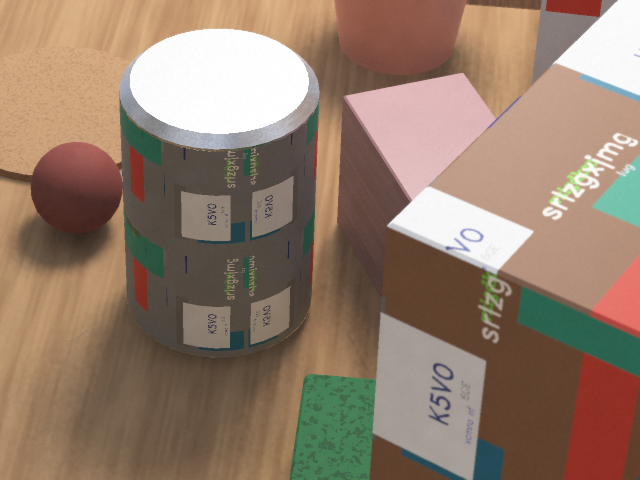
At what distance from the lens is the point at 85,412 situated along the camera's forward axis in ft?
2.55

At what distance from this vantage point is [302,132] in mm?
747

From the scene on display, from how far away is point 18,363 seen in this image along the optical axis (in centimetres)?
79.6

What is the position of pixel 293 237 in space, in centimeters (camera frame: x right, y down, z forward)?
(-1.0, -0.1, 77.5)

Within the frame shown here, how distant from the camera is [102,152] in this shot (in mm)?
845

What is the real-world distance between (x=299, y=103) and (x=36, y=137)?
193 millimetres

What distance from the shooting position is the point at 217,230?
0.76 m

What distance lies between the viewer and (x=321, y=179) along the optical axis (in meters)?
0.89

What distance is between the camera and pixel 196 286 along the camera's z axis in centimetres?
77.3

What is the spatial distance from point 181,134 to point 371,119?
106 mm

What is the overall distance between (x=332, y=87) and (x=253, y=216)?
20.0cm

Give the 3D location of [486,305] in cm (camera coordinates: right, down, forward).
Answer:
(3.2, 1.3, 40.0)

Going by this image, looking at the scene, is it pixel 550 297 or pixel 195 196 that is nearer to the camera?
pixel 550 297

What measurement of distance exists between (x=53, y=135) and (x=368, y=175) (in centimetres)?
16.3

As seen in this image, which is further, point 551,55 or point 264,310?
point 551,55

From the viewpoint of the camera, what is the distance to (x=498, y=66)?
0.96m

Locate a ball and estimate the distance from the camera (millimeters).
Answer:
[76, 187], 831 millimeters

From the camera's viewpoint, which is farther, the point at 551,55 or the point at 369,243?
the point at 551,55
